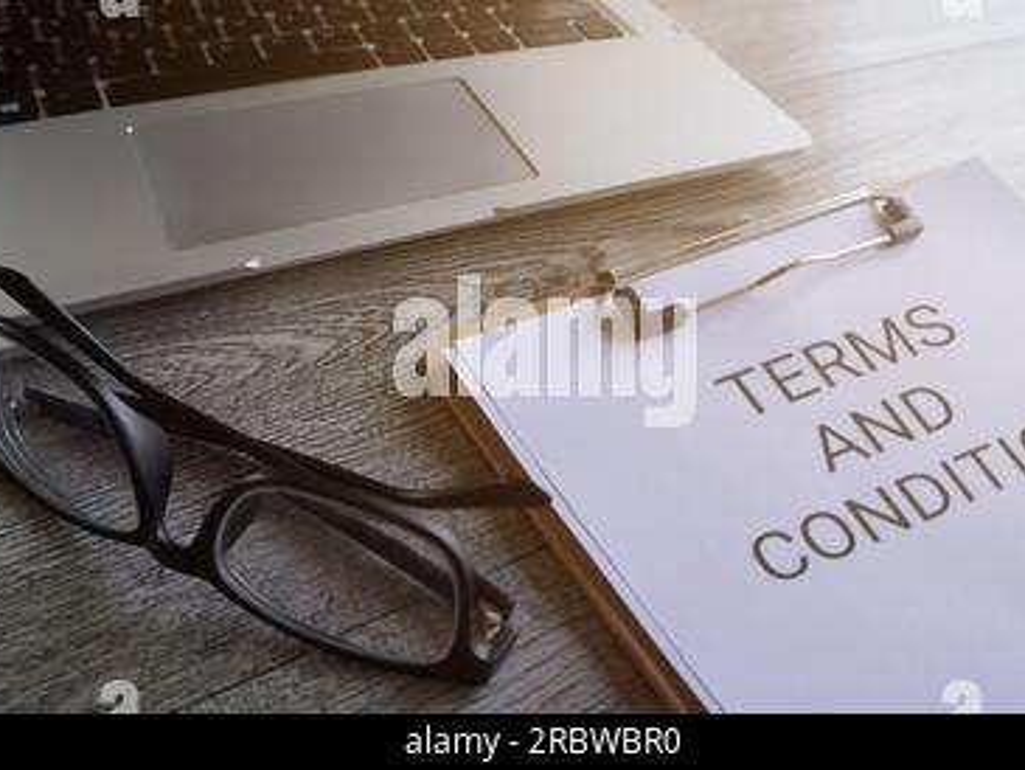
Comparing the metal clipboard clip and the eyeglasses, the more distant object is the metal clipboard clip.
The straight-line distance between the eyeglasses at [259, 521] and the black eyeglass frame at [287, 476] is 0.021 metres.
